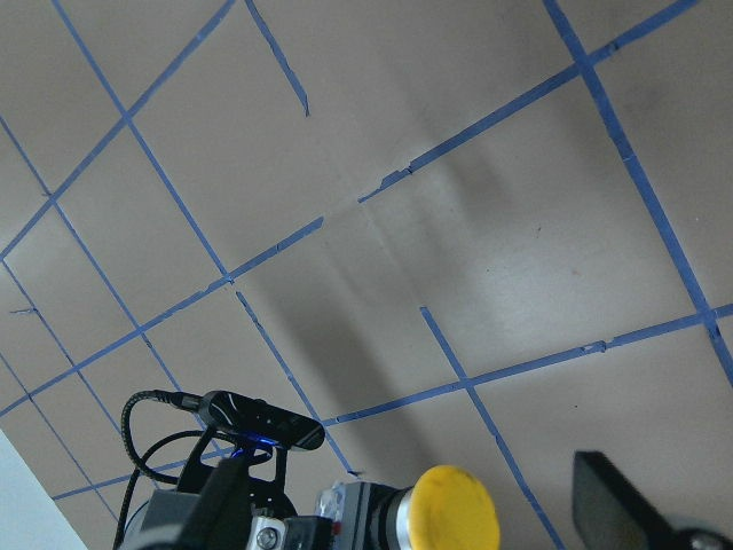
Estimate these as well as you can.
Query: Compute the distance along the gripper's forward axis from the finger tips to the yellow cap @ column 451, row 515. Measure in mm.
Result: 50mm
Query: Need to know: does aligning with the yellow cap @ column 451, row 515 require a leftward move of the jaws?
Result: No
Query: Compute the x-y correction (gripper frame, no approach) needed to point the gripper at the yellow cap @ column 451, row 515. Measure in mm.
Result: Right 21mm and down 43mm
